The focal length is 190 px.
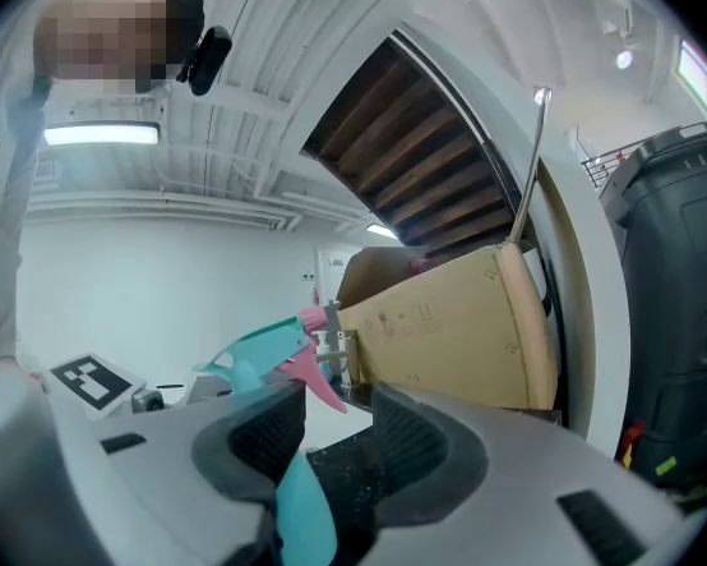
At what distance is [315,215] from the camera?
2773mm

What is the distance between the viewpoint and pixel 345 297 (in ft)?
2.118

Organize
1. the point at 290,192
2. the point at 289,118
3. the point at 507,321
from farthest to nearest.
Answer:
the point at 290,192, the point at 289,118, the point at 507,321

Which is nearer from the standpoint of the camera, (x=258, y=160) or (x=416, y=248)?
(x=416, y=248)

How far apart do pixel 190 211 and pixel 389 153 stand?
2377 millimetres

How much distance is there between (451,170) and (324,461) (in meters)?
2.087

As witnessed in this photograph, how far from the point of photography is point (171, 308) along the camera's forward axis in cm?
164.3

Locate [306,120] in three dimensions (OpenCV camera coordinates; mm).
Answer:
(-359, -1342, 1298)

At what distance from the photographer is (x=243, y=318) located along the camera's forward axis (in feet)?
7.024

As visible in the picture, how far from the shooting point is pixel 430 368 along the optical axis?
371mm

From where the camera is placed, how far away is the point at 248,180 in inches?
80.78

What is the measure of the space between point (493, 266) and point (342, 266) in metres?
3.055

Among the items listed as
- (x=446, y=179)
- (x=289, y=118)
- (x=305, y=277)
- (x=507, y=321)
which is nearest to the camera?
(x=507, y=321)

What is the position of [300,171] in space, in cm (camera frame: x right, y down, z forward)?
(-55.2, -120.1, 187.0)

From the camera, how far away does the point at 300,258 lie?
111.51 inches

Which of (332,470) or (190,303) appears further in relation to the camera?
(190,303)

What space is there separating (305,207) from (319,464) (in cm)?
260.4

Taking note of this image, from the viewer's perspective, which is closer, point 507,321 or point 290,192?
point 507,321

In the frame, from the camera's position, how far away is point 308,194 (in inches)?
97.10

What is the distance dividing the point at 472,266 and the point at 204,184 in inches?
113.11

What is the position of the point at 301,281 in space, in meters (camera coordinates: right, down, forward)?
(-0.759, -0.022, 2.761)

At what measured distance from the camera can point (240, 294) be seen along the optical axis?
2.189 metres

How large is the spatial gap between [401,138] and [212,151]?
1737 mm
